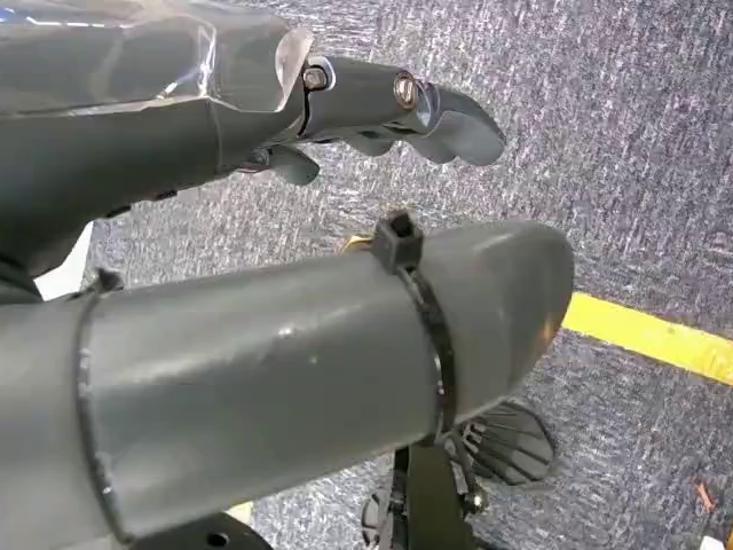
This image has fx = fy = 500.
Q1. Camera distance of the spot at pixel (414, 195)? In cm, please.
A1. 65.1 cm

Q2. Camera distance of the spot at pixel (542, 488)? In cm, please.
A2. 56.4 cm

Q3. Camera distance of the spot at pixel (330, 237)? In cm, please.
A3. 72.3 cm

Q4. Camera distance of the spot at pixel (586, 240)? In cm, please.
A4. 54.0 cm

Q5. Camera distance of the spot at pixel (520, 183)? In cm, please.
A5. 57.8 cm

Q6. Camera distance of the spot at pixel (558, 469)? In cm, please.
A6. 55.5 cm

